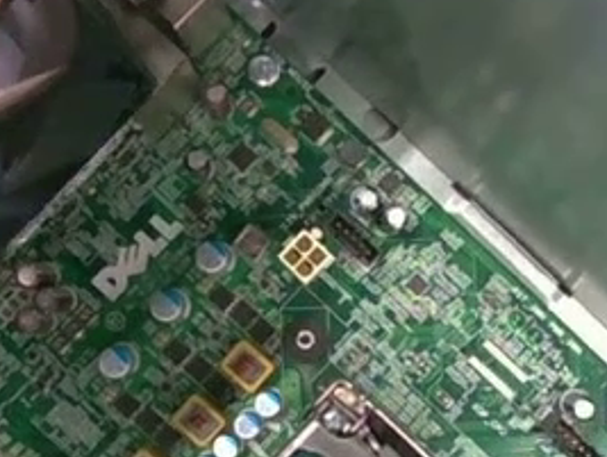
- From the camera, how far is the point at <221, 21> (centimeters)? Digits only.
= 24.1
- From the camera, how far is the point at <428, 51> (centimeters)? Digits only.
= 17.4
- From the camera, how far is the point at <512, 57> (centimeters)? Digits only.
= 14.4
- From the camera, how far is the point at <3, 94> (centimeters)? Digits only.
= 17.1
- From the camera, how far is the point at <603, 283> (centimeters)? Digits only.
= 20.6
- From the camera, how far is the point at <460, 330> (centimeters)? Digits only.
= 23.4
